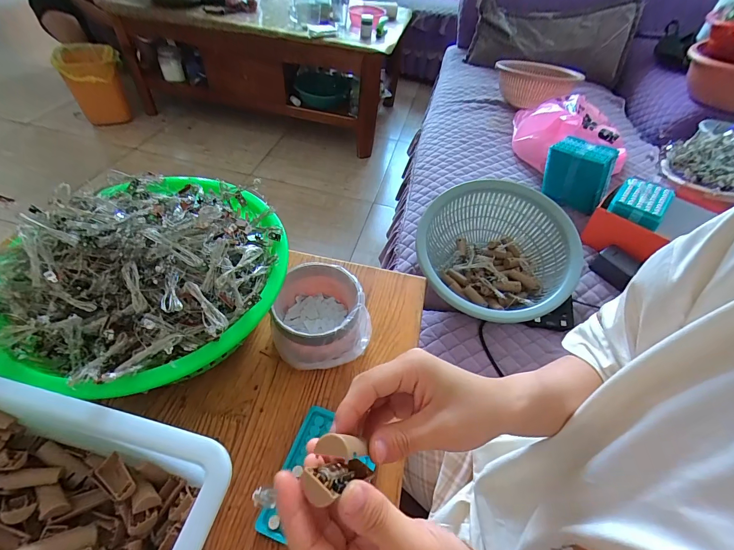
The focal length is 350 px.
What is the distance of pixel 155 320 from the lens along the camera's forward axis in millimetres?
352

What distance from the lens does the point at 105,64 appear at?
1541 mm

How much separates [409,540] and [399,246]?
658 mm

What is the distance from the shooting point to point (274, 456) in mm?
402

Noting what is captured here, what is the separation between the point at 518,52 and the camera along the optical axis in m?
1.324

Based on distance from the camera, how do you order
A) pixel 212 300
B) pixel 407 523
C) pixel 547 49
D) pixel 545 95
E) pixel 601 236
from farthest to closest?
1. pixel 547 49
2. pixel 545 95
3. pixel 601 236
4. pixel 212 300
5. pixel 407 523

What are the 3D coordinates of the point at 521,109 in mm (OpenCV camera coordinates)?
(491, -525, 1103)

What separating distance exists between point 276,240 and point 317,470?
321 millimetres

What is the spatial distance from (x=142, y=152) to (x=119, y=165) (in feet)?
0.423

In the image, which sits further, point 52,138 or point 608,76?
point 52,138

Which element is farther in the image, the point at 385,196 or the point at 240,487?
the point at 385,196

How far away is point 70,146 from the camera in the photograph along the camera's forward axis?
1484 mm

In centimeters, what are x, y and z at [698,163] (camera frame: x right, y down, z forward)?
(74.1, -24.9, 77.4)

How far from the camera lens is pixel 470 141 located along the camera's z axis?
102.0cm

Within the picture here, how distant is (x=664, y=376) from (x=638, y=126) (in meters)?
1.301

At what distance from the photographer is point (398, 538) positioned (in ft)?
0.547

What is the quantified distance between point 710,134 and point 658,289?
34.54 inches

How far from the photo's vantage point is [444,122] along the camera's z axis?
1.110m

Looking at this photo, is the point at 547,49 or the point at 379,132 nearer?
the point at 547,49

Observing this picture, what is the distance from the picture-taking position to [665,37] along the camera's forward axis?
4.193 feet

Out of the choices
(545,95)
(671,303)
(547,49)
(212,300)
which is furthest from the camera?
(547,49)

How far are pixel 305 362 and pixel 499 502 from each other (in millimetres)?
266

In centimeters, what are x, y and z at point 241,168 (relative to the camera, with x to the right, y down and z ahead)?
(-57.9, -49.2, 160.5)
